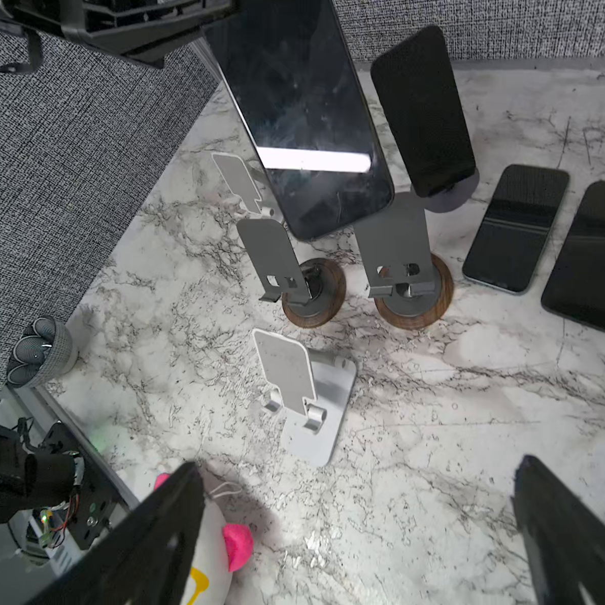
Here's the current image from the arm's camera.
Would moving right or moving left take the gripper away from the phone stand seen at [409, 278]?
left

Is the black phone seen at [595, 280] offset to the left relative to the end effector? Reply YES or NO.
NO

